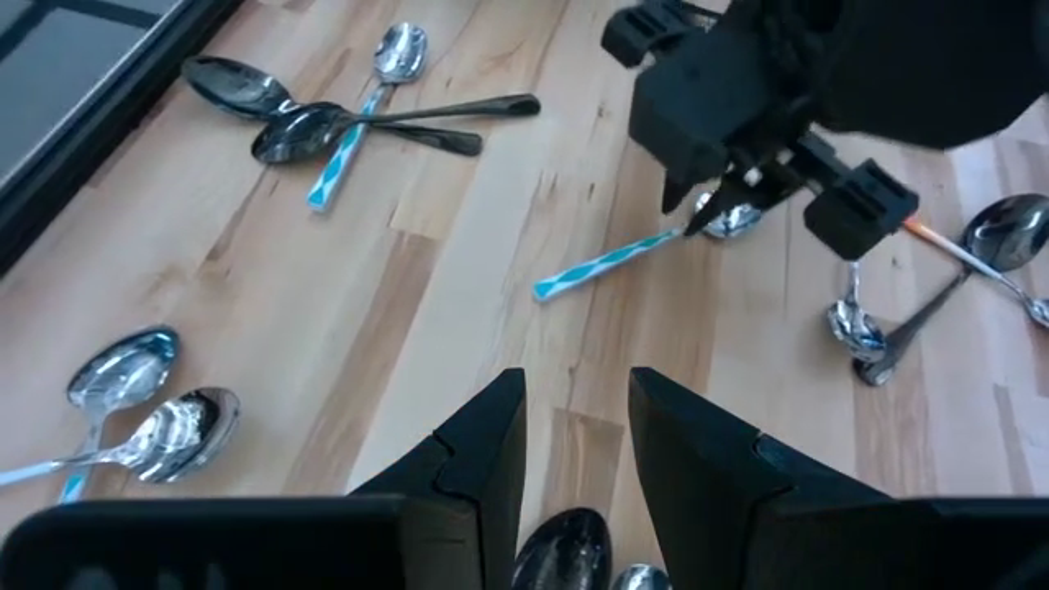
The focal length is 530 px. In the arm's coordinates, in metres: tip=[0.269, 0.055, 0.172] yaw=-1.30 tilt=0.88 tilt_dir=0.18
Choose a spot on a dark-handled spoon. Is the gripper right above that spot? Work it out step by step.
Dark-handled spoon: pixel (1007, 231)
Where the gripper would land: (513, 519)
Gap right in the image ≈ 0.330 m
Gap up in the image ≈ 0.181 m
Image right, in the arm's axes = (cos(yaw), sin(yaw)) = (cos(-1.30), sin(-1.30)) = (0.267, -0.964)
Image up, in the arm's axes = (-sin(yaw), cos(yaw)) = (0.964, 0.267)
Move = gap right · image right + gap up · image up = 0.330 · (0.267, -0.964) + 0.181 · (0.964, 0.267) = (0.263, -0.270) m
Goal = tip + move = (0.269, 0.055) + (0.263, -0.270) = (0.532, -0.215) m
Length of the move = √(0.263² + (-0.270)²) = 0.377 m
Lined up (within 0.02 m)? 0.377 ≥ 0.02, so no
